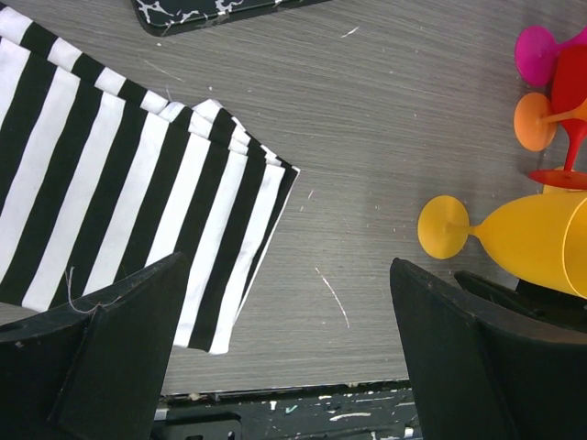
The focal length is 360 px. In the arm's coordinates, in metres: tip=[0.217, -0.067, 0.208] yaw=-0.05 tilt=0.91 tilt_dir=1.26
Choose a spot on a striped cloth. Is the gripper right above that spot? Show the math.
Striped cloth: at (121, 178)
Where the gripper would land: (225, 236)
Error right in the picture ≈ -0.088 m
Error up in the picture ≈ 0.049 m
Picture right, in the arm's axes = (cos(yaw), sin(yaw)) = (cos(-0.05), sin(-0.05)) = (0.999, -0.050)
Picture up, in the arm's axes = (-sin(yaw), cos(yaw)) = (0.050, 0.999)
Move = error right * picture right + error up * picture up = -0.088 * (0.999, -0.050) + 0.049 * (0.050, 0.999) = (-0.085, 0.053) m
Goal = tip + move = (0.217, -0.067) + (-0.085, 0.053) = (0.132, -0.014) m
Length of the move = sqrt((-0.085)^2 + 0.053^2) = 0.100 m
Lined up (within 0.02 m)? 0.100 >= 0.02, so no
